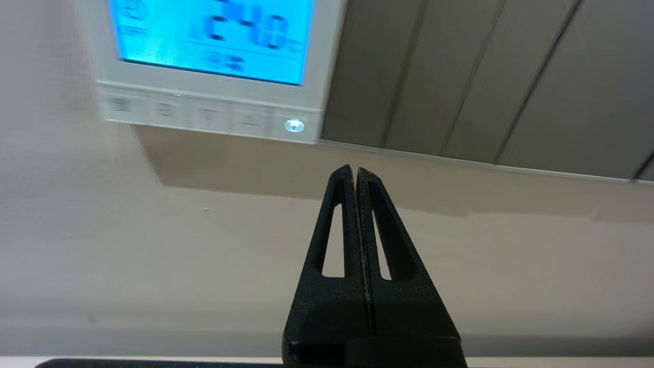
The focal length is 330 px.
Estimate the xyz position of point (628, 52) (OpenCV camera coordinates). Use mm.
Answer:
(125, -57, 136)

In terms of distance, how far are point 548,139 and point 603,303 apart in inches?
8.69

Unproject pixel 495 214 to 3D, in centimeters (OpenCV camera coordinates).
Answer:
(10.3, 1.6, 20.3)

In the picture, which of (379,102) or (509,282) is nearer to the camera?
(379,102)

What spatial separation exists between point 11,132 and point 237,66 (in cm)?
10.9

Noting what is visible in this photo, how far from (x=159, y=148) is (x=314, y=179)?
0.076 metres

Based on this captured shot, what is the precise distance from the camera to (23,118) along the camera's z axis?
14.0 cm

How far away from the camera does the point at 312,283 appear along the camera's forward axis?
0.269 ft

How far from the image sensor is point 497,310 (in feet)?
0.893

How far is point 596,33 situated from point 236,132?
0.149 m

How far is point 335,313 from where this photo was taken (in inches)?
2.95

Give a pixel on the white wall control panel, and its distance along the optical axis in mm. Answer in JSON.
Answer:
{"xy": [205, 66], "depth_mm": 120}

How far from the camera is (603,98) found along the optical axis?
0.485 feet

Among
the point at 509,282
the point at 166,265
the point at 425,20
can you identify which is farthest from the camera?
the point at 509,282

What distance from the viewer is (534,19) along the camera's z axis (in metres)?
0.124

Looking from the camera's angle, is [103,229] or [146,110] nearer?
[146,110]

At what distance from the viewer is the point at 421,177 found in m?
0.180

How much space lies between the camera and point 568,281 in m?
0.257
